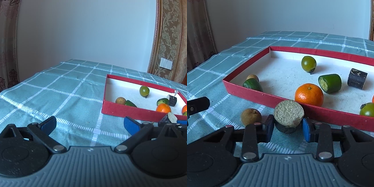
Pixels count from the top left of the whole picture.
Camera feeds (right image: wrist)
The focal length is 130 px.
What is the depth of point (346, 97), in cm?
21.2
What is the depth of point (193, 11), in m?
0.684
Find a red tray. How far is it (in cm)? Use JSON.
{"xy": [341, 116], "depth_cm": 15.0}
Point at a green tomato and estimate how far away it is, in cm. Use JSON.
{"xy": [308, 63], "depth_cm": 26.6}
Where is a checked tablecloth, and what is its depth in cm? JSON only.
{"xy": [202, 78], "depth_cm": 31.8}
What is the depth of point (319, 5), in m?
0.689
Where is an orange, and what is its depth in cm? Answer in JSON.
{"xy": [309, 94], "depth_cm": 17.6}
